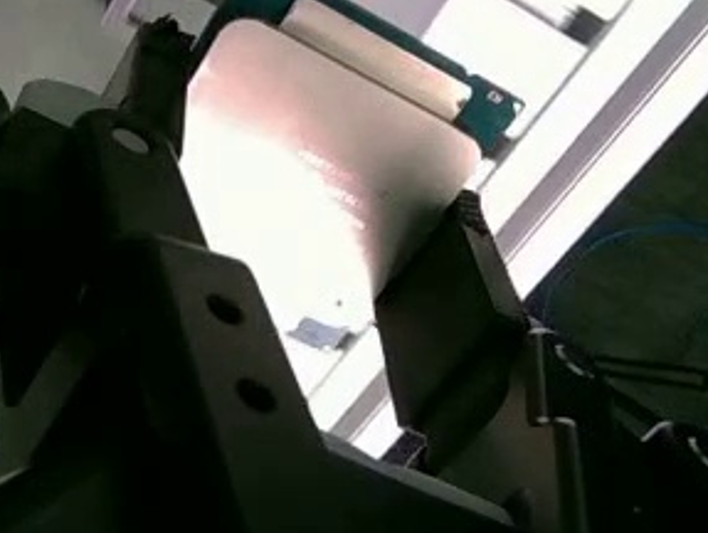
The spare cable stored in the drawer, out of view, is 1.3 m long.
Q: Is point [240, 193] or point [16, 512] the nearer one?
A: point [16, 512]
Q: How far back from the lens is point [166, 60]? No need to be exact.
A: 14cm
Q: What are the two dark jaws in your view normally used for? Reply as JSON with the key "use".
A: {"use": "gripping and holding objects"}
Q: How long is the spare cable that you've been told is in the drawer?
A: The spare cable in the drawer is 1.3 m long.
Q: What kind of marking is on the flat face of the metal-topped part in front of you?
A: faint lines of text
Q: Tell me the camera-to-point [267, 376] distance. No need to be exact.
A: 8cm
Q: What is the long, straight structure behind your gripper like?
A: a pale, light-coloured frame or rail
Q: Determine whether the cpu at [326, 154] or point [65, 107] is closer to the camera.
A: point [65, 107]
